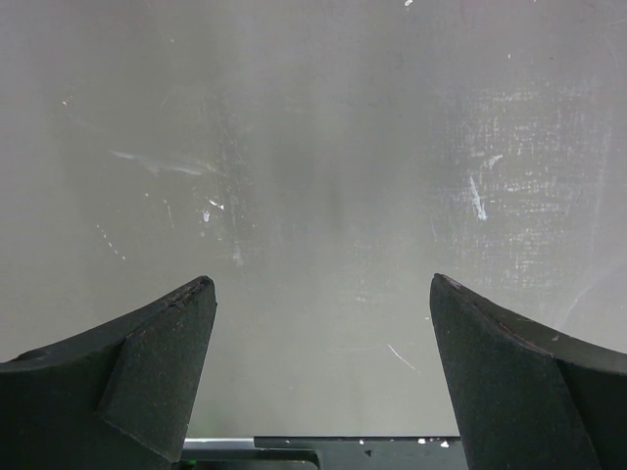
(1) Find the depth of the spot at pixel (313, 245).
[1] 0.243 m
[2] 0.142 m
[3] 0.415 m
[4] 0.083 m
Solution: 1
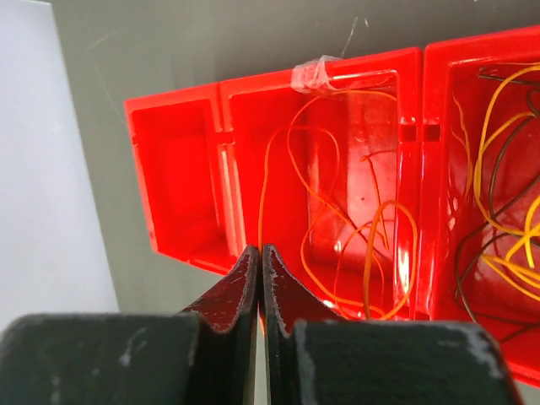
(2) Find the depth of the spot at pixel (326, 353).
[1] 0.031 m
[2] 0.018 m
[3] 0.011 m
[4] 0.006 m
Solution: 1
